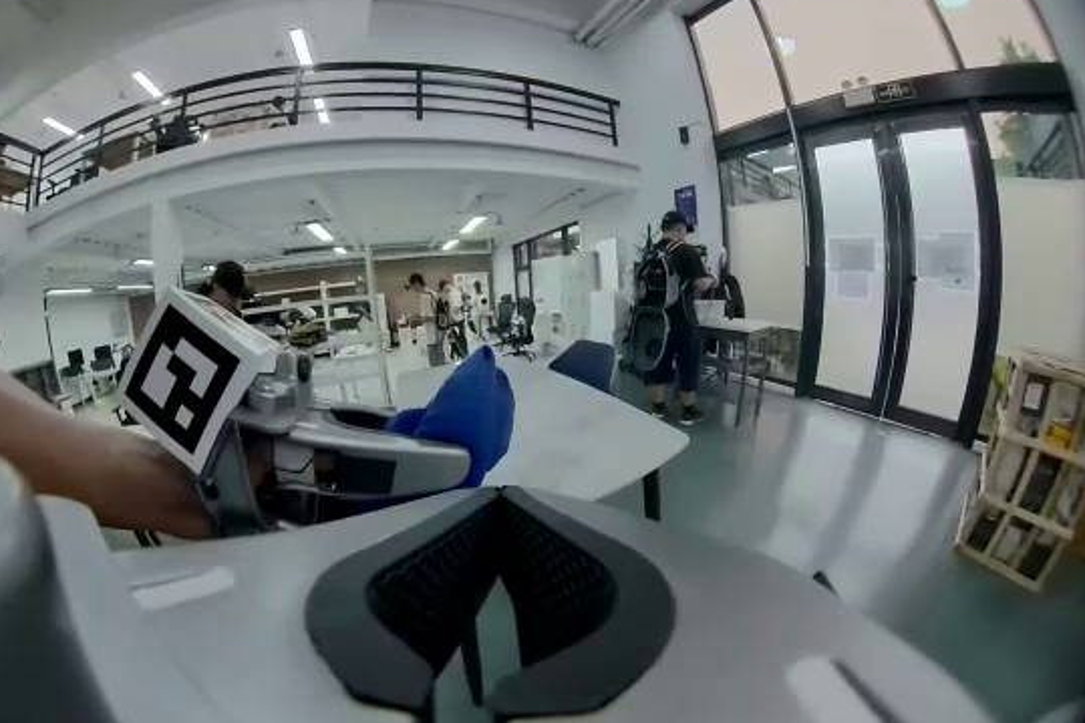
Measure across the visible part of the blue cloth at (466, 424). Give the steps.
Actual size ≈ 5.6 cm
Edges: (438, 389), (496, 461)
Apparent size = √((496 - 438)² + (461 - 389)²) = 92 px
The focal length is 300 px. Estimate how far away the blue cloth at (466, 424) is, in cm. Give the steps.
Depth = focal length × actual size / apparent size = 300 × 5.6 / 92 = 18.3 cm
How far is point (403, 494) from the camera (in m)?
0.15
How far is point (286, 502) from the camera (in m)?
0.14
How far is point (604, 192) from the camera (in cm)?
409.9
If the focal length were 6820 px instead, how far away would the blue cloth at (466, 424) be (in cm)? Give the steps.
Depth = focal length × actual size / apparent size = 6820 × 5.6 / 92 = 415.1 cm
